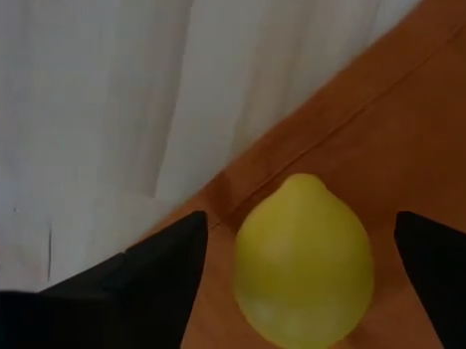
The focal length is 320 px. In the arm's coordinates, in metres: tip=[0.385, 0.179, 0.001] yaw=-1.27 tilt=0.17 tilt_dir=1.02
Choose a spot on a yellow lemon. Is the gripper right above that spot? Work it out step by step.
Yellow lemon: pixel (304, 275)
Going straight down, the gripper lands at: (303, 229)
Offset right in the image ≈ 0.001 m
Offset up in the image ≈ -0.001 m
Image right, in the arm's axes = (cos(yaw), sin(yaw)) = (cos(-1.27), sin(-1.27)) = (0.296, -0.955)
Image up, in the arm's axes = (-sin(yaw), cos(yaw)) = (0.955, 0.296)
Move = offset right × image right + offset up × image up = 0.001 × (0.296, -0.955) + (-0.001) × (0.955, 0.296) = (-0.001, -0.001) m
New position = tip + move = (0.385, 0.179) + (-0.001, -0.001) = (0.384, 0.178) m
Length of the move = √((-0.001)² + (-0.001)²) = 0.001 m
Lined up (within 0.02 m)? 0.001 < 0.02, so yes
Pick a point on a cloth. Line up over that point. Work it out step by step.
Cloth: pixel (441, 134)
Going straight down, the gripper lands at: (303, 229)
Offset right in the image ≈ 0.042 m
Offset up in the image ≈ 0.032 m
Image right, in the arm's axes = (cos(yaw), sin(yaw)) = (cos(-1.27), sin(-1.27)) = (0.296, -0.955)
Image up, in the arm's axes = (-sin(yaw), cos(yaw)) = (0.955, 0.296)
Move = offset right × image right + offset up × image up = 0.042 × (0.296, -0.955) + 0.032 × (0.955, 0.296) = (0.043, -0.031) m
New position = tip + move = (0.385, 0.179) + (0.043, -0.031) = (0.428, 0.148) m
Length of the move = √(0.043² + (-0.031)²) = 0.053 m
Lined up before moving (within 0.02 m)? 0.053 ≥ 0.02, so no
